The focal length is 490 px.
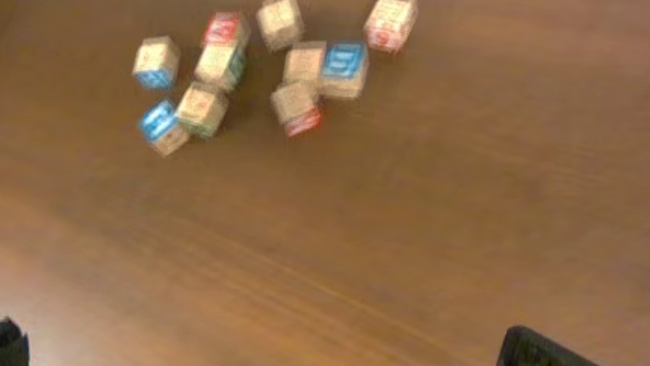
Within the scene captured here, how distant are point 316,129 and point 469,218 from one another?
0.478 feet

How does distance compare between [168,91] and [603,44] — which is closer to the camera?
[603,44]

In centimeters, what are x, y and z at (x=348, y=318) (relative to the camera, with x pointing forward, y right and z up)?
(37.6, 1.6, -10.1)

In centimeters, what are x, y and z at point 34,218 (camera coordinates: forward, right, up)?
(45.3, -28.8, -3.6)

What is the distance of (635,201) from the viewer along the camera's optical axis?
1.232 ft

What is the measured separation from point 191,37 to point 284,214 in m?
0.226

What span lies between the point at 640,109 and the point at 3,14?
0.685 meters

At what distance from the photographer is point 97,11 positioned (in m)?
0.539

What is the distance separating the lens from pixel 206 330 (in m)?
0.389

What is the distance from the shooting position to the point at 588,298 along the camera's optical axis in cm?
35.8

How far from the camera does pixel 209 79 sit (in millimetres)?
450

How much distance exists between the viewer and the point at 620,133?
394mm

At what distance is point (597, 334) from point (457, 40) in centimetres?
25.3

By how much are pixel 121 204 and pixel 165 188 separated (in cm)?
4.6

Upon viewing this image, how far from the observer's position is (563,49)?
42.6 centimetres

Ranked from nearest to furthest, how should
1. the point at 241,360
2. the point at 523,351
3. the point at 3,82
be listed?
the point at 523,351, the point at 241,360, the point at 3,82

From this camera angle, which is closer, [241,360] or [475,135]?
[241,360]

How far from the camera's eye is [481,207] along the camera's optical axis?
1.282 feet

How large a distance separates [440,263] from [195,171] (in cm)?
22.4

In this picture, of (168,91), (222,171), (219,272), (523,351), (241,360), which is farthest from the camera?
(168,91)

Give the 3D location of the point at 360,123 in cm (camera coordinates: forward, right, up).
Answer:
(43.2, 2.9, 5.2)

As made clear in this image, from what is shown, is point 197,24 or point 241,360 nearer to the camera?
point 241,360

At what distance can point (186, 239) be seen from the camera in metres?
0.419
